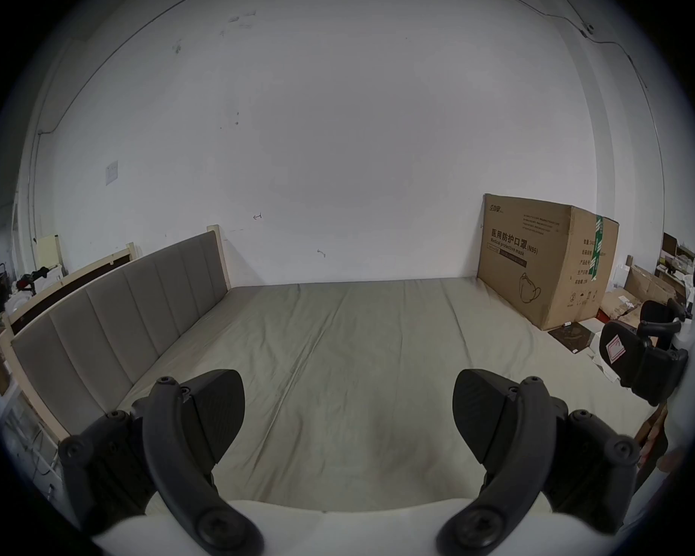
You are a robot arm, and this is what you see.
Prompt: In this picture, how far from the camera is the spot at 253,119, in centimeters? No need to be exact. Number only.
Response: 85

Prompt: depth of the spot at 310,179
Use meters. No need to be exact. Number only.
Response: 0.98

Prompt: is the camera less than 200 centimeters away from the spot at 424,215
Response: Yes

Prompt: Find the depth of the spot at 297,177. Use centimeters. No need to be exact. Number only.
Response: 98

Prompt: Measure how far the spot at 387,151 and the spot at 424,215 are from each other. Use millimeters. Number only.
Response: 381

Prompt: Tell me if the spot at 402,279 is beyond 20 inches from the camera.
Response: Yes

